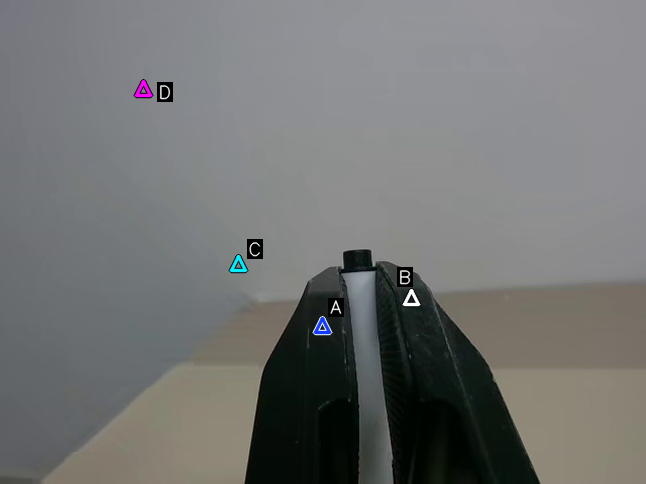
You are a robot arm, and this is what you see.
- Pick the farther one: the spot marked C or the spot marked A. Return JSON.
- {"answer": "spot marked C"}
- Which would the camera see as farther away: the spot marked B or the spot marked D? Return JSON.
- {"answer": "spot marked D"}
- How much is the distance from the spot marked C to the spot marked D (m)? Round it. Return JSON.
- {"answer_m": 0.36}
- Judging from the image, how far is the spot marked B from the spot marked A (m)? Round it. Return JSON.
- {"answer_m": 0.02}
